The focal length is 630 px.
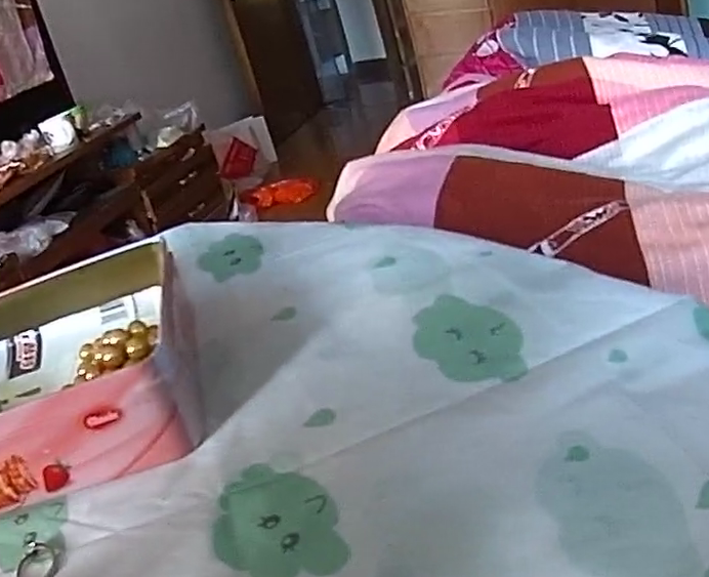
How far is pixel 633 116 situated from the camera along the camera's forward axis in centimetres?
64.4

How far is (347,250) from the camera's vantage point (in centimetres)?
37.0

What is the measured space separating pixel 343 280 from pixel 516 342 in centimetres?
11.5

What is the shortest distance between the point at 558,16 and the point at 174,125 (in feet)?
3.944

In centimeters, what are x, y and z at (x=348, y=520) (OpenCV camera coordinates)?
(-0.1, 7.5, 19.6)

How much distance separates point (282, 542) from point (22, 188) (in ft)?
4.530

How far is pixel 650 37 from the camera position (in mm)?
1070

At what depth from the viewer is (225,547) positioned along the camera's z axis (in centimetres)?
19.5

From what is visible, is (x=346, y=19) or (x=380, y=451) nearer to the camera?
(x=380, y=451)

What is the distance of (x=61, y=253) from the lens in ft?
4.805

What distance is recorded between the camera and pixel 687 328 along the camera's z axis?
24.1 cm

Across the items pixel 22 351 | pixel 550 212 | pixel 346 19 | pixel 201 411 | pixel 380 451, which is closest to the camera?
pixel 380 451

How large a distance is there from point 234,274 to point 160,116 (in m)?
1.725

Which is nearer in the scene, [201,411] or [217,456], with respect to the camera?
[217,456]

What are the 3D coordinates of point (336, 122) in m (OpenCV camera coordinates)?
(-0.078, -0.977, 3.592)

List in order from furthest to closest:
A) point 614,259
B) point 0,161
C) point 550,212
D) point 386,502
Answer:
point 0,161, point 550,212, point 614,259, point 386,502

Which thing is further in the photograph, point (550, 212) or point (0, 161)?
point (0, 161)

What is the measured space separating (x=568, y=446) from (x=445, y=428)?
0.046 metres

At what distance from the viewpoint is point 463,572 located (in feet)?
0.548

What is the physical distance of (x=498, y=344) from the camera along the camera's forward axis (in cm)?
25.9

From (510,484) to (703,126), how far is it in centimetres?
55.3

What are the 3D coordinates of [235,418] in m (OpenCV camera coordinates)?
(-0.051, 0.055, 0.261)

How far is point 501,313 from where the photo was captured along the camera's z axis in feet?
0.908
